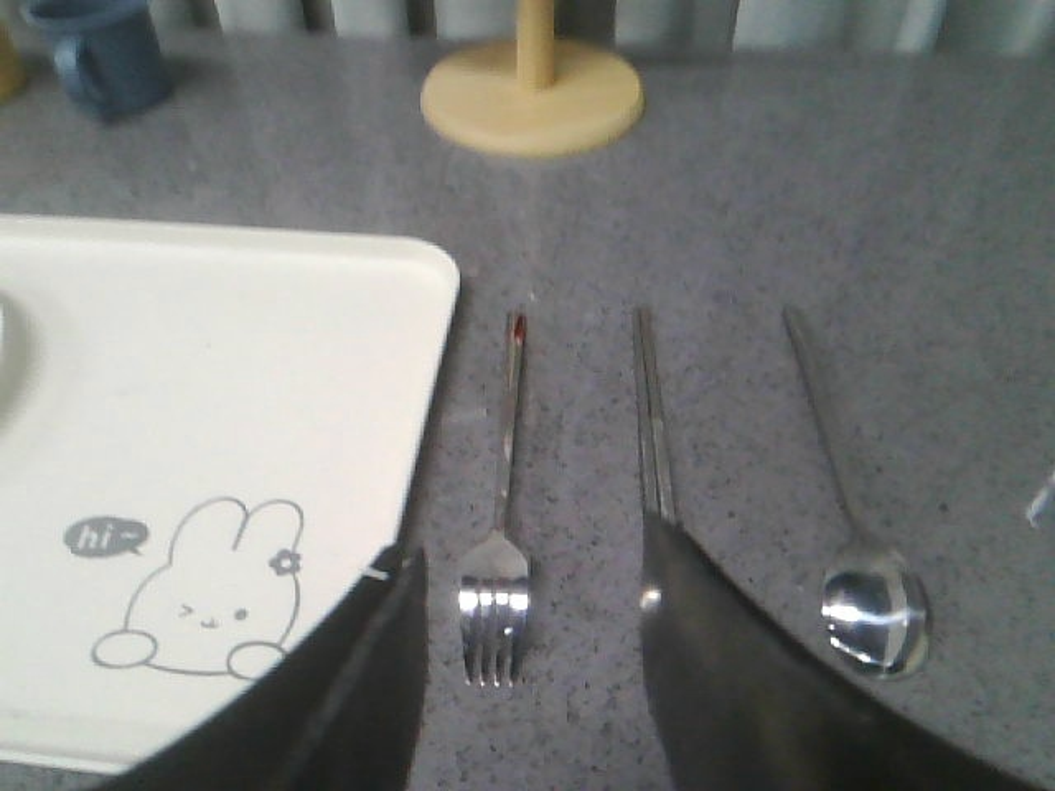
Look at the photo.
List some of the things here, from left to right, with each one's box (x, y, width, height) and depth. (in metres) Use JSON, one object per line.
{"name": "white tray", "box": [0, 216, 458, 555], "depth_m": 0.344}
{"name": "blue mug", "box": [21, 0, 150, 120], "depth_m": 0.506}
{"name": "wooden stand", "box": [420, 0, 225, 158], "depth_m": 0.523}
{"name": "silver fork", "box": [458, 313, 73, 374], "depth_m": 0.289}
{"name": "silver spoon", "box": [783, 307, 147, 370], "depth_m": 0.283}

